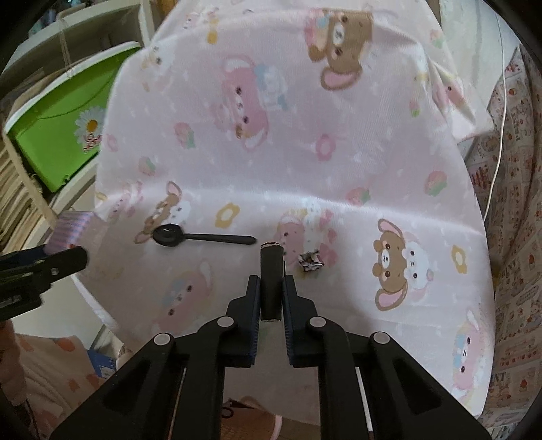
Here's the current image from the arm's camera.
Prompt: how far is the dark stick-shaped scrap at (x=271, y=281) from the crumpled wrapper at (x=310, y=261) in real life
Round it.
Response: around 6 cm

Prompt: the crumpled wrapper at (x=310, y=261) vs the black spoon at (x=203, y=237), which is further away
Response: the black spoon

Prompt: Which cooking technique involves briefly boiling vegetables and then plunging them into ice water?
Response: That technique is called blanching.

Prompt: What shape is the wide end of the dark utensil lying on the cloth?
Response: The wide end is a rounded oval.

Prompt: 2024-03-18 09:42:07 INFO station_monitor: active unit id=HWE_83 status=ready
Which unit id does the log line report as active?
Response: The active unit id is HWE_83.

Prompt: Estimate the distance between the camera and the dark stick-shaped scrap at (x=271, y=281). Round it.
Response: around 12 cm

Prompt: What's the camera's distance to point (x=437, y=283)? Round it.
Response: around 14 cm

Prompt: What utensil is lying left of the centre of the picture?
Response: It is a black spoon.

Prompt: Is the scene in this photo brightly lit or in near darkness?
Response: Brightly lit

